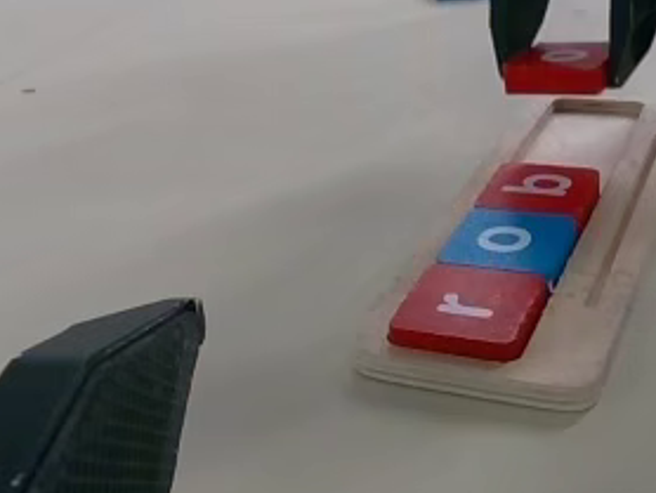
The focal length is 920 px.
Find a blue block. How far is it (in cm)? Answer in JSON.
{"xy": [494, 239], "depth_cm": 24.9}
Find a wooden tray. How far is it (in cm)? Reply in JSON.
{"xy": [631, 142], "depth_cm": 29.7}
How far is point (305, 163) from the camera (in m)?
0.330
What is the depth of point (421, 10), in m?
0.476
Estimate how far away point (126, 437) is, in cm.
7.7
